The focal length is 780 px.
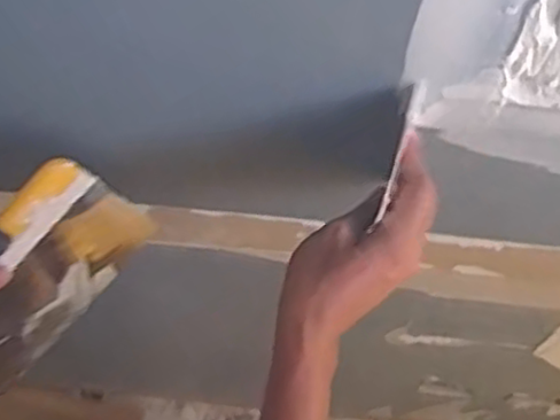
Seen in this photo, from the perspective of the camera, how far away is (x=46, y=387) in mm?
1493

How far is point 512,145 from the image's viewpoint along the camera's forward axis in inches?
25.04

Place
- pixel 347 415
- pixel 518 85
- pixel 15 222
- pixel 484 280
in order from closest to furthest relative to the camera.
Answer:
pixel 518 85 → pixel 15 222 → pixel 484 280 → pixel 347 415

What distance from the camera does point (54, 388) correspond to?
150.1 centimetres

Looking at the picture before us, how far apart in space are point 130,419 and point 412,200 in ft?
3.819

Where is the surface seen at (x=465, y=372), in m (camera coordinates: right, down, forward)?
(0.289, 0.253, 1.222)

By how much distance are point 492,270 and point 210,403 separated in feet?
2.897

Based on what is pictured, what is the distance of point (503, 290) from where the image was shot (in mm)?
912

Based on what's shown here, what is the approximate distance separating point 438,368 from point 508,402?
0.719 ft

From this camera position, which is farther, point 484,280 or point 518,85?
point 484,280

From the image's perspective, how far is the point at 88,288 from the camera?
69.9cm

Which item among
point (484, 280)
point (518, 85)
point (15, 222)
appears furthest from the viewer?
point (484, 280)

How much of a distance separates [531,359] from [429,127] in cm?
62.7

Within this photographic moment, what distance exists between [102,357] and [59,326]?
81.2 centimetres

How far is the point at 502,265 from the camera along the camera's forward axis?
855 mm

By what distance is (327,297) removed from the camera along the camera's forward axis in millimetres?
554

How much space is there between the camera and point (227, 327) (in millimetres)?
1486

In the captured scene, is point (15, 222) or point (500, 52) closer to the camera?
point (500, 52)

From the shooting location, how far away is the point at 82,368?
4.922 ft

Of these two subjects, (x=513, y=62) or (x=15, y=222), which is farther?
(x=15, y=222)

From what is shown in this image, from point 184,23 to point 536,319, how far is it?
602 mm

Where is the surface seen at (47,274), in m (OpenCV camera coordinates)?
(-0.200, 0.056, 0.679)

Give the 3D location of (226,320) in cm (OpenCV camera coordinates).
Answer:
(-10.0, 20.7, 147.4)
